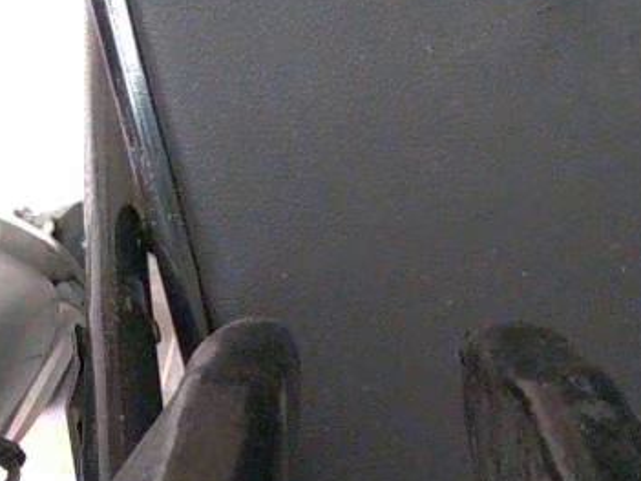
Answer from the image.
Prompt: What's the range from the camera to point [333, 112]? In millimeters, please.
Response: 249 mm or so.

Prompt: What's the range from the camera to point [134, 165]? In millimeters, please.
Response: 254 mm or so.

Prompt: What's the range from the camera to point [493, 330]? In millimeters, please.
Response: 90 mm or so.

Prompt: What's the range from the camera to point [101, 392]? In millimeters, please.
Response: 220 mm or so.

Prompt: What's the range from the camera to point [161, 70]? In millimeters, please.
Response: 241 mm or so.

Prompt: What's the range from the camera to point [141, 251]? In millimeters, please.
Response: 273 mm or so.

